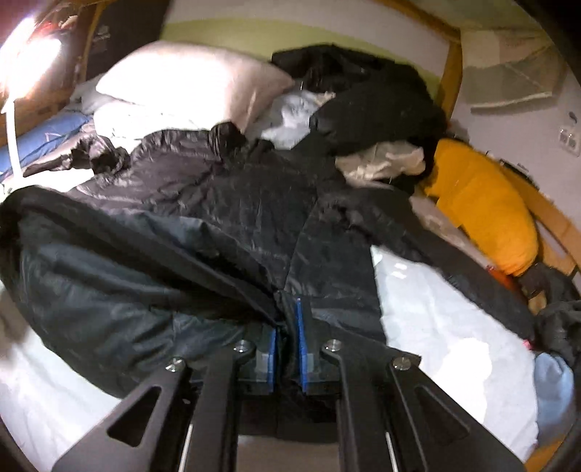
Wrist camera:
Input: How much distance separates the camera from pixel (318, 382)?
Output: Measured from the camera, pixel (318, 382) is 0.064 m away.
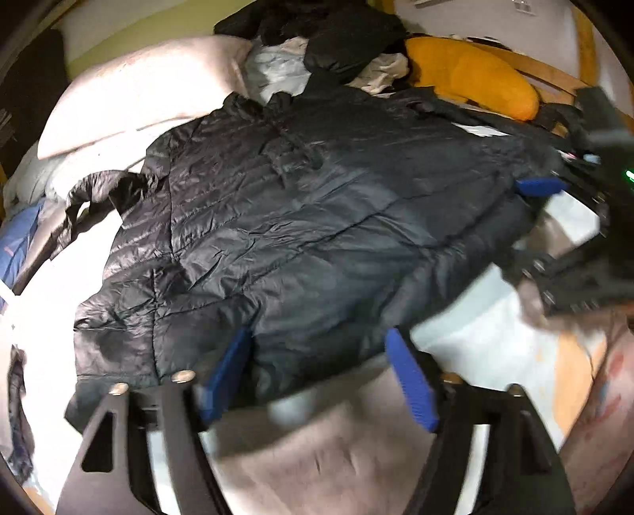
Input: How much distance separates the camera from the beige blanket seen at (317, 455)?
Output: Measured from the camera, the beige blanket seen at (317, 455) is 0.089 m away.
